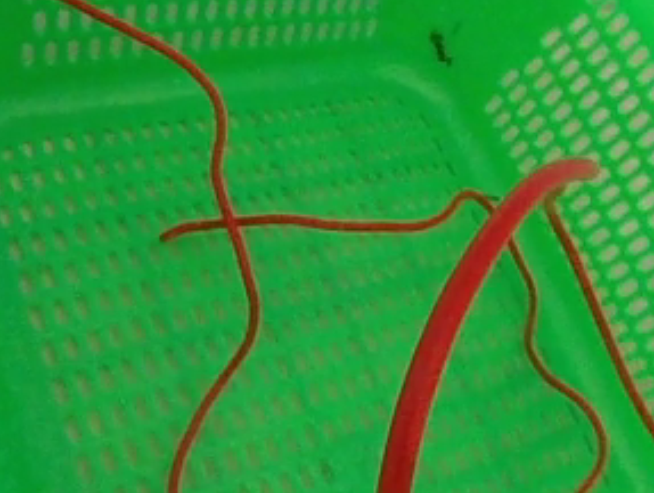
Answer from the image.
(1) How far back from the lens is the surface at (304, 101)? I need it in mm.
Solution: 338 mm
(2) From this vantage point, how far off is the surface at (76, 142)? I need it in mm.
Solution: 295 mm
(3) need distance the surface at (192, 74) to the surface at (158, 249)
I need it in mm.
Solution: 57 mm
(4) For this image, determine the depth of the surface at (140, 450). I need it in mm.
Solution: 256 mm
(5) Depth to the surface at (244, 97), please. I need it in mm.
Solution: 328 mm
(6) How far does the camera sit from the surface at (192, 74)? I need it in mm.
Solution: 287 mm
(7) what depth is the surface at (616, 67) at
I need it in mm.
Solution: 307 mm
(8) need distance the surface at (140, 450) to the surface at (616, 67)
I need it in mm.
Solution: 201 mm
